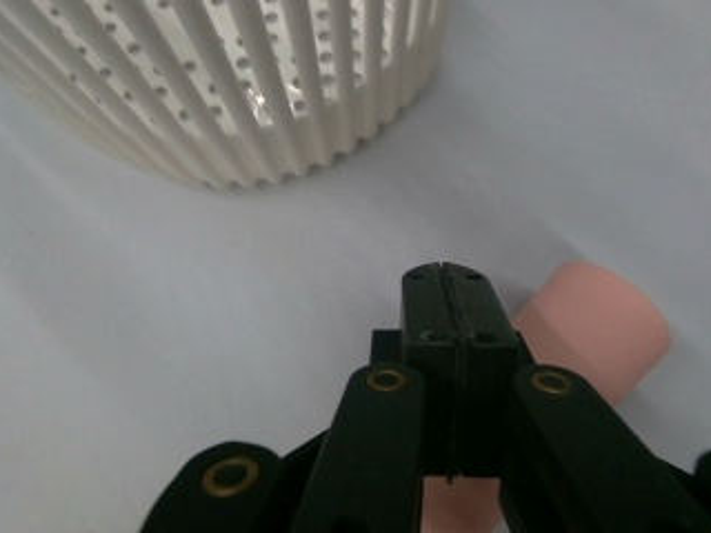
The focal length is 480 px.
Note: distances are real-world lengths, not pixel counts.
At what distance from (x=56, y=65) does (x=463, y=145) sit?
0.325 ft

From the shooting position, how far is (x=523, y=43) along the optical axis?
151 millimetres

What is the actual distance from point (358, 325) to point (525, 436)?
6.8cm

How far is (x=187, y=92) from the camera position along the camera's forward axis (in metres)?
0.10

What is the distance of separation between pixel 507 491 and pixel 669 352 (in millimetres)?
76

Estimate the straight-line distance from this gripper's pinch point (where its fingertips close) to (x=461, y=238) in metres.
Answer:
0.03

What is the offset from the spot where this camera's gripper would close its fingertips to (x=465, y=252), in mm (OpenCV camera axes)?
(13, -10, 20)

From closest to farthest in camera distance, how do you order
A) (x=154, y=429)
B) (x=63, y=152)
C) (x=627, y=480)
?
(x=627, y=480) < (x=154, y=429) < (x=63, y=152)

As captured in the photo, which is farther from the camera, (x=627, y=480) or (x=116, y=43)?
(x=116, y=43)

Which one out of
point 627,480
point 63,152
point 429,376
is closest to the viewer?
point 627,480

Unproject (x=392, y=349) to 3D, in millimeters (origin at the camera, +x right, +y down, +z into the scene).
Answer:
(7, 15, 84)

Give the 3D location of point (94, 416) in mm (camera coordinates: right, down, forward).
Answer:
(-65, 38, 125)

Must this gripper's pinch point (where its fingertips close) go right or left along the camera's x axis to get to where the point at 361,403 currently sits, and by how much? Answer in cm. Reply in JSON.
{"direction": "left", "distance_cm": 1.7}

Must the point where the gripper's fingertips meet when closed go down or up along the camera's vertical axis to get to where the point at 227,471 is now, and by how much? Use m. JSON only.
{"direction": "down", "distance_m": 0.018}

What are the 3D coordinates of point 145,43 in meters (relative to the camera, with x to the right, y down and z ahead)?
(-0.034, -0.037, 0.082)

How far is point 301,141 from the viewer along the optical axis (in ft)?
0.40

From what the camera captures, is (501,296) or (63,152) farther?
(63,152)

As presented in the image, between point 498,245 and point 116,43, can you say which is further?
point 498,245

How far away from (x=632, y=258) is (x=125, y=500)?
14.4 cm

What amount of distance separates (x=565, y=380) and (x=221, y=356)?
8.8 centimetres

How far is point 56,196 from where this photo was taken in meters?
0.14

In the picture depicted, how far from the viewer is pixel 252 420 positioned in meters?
0.12

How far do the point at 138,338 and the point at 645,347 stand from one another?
12.5 cm

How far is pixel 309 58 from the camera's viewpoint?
0.312ft

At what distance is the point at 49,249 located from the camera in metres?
0.14

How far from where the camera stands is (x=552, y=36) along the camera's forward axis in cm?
15.1

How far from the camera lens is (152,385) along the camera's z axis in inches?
4.99
